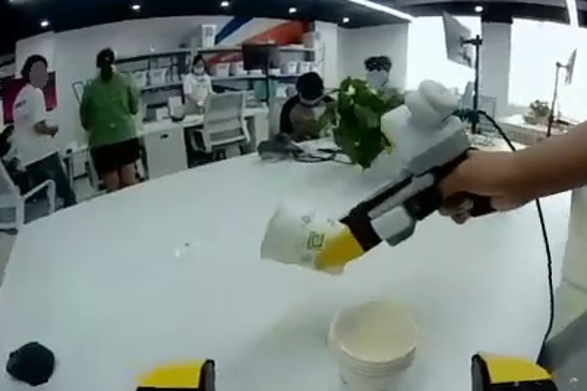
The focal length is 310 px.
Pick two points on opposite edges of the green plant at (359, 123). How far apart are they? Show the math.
Real span ~ 20.5 cm
Endpoints: (344, 152), (376, 91)
Span in pixels = sqrt((376 - 344)**2 + (152 - 91)**2) = 69 px
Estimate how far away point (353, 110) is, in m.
0.80
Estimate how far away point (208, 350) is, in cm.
34.2
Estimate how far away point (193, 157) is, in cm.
292.5
